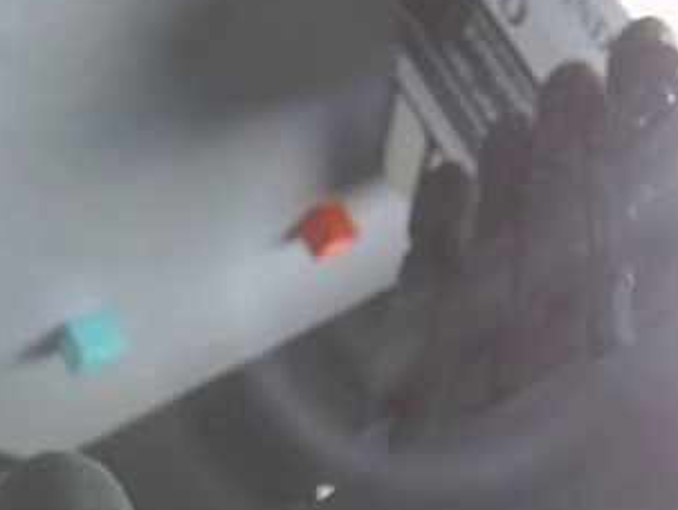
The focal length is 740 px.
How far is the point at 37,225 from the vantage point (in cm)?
37.2

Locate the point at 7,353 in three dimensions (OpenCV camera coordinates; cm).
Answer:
(-20.3, 6.2, 48.9)

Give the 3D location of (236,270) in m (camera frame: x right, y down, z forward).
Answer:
(-0.072, 0.012, 0.544)

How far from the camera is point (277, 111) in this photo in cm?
38.1

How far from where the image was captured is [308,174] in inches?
18.09

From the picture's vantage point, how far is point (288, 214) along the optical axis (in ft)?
1.63

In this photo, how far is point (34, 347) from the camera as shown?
495 mm

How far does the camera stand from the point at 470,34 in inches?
11.83

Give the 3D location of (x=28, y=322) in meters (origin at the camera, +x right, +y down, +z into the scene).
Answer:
(-0.181, 0.040, 0.462)

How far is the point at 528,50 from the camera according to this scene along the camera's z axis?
26.6cm

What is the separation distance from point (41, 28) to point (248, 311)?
1.308 ft

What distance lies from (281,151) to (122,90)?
11.9 cm

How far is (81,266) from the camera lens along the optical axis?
431 millimetres

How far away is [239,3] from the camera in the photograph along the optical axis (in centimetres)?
29.9
